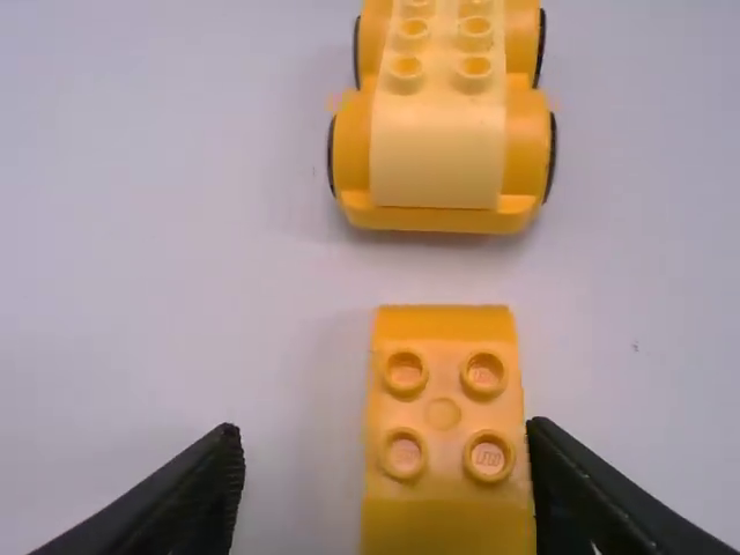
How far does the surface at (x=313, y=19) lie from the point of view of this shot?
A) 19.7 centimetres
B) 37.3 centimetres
A
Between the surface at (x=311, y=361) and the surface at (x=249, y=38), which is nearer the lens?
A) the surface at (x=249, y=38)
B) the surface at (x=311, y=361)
B
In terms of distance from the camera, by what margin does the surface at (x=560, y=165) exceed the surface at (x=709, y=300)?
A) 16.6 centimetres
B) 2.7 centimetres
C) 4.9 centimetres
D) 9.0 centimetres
B
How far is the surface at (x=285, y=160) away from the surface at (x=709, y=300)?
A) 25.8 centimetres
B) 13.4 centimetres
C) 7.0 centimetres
B
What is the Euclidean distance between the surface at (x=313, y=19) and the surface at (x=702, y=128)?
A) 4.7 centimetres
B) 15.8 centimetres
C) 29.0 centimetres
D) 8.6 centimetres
B
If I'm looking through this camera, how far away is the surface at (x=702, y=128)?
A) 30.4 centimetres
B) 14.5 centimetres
B
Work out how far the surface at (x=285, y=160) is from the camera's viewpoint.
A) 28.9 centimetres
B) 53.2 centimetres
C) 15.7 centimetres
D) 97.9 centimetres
C
